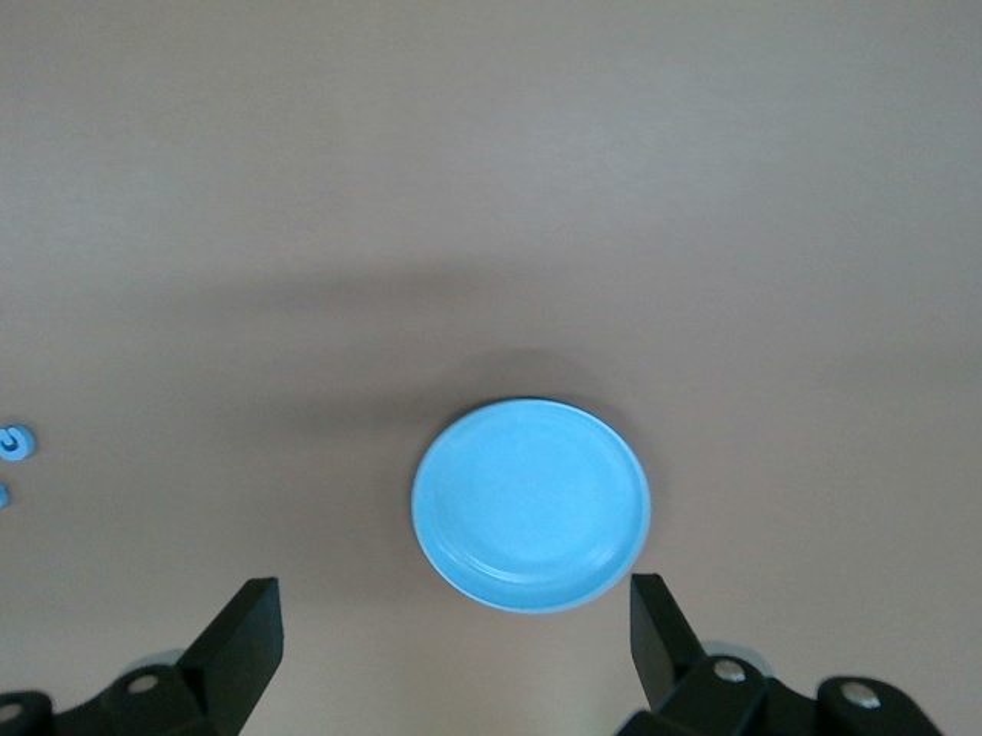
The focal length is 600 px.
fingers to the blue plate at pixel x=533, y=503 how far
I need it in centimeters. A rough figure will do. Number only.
36

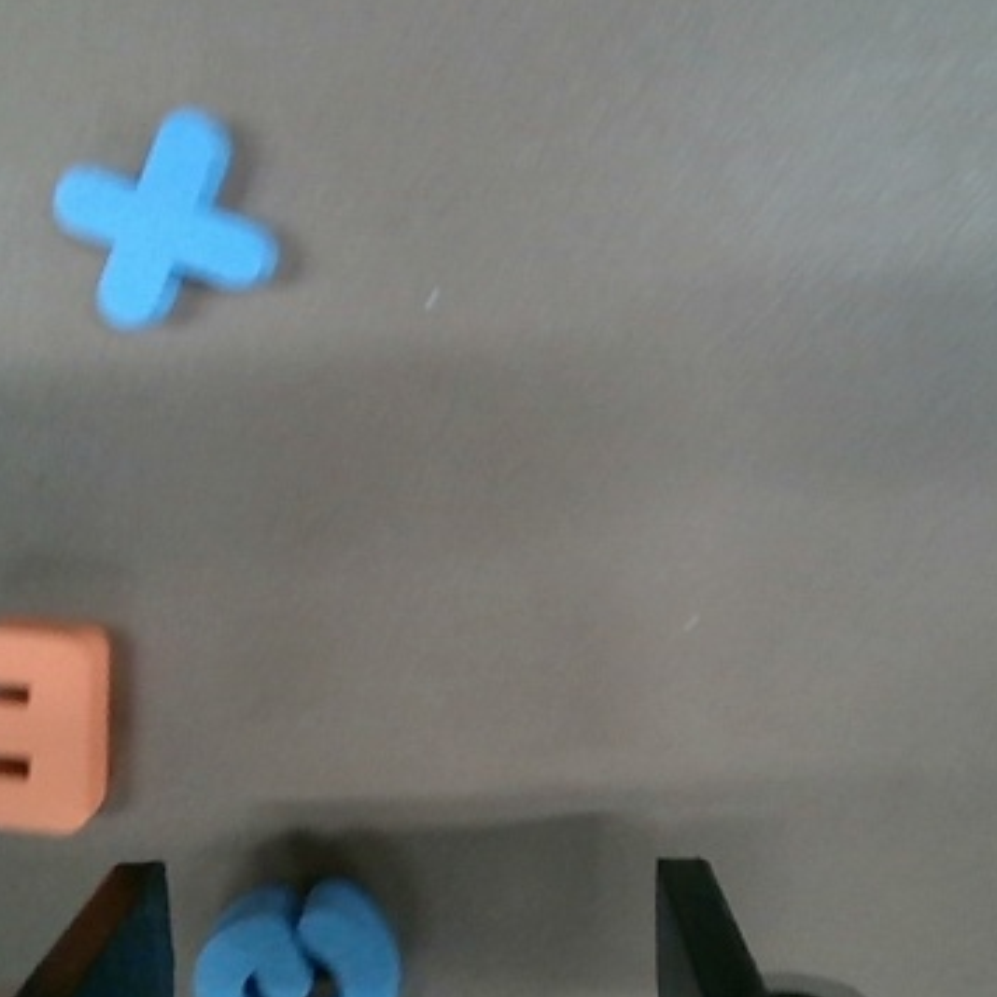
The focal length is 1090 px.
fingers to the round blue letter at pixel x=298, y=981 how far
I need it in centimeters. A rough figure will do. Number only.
2

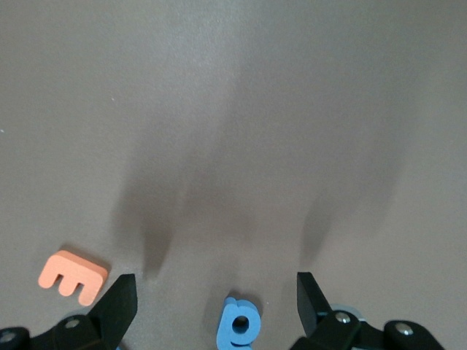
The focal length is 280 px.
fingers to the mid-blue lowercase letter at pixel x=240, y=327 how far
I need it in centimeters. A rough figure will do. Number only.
4

